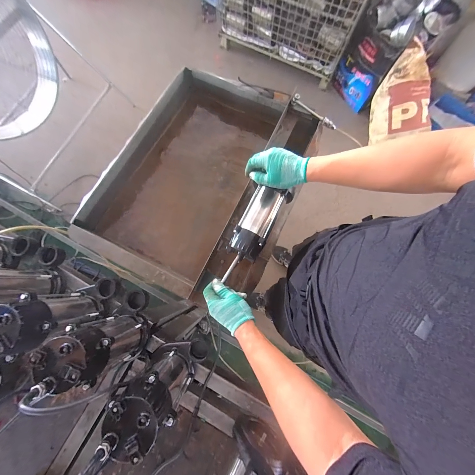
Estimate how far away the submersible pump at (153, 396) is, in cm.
41.7
